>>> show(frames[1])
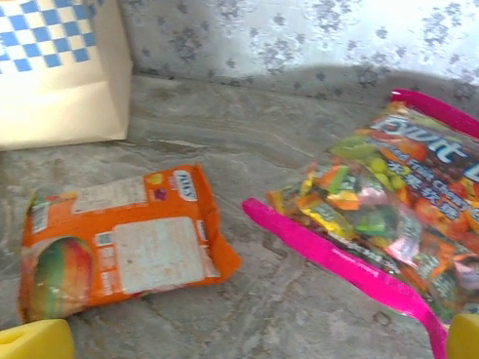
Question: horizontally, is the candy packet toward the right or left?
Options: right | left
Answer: left

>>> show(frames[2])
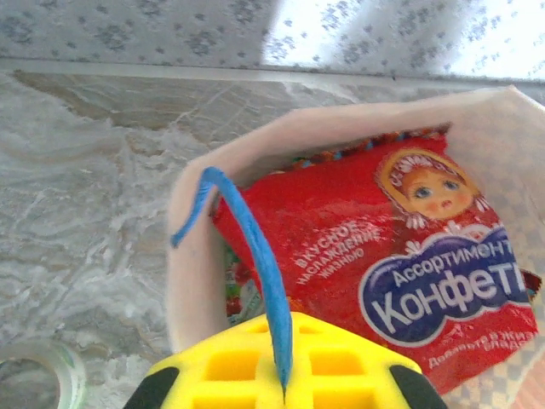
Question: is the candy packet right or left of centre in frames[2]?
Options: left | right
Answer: right

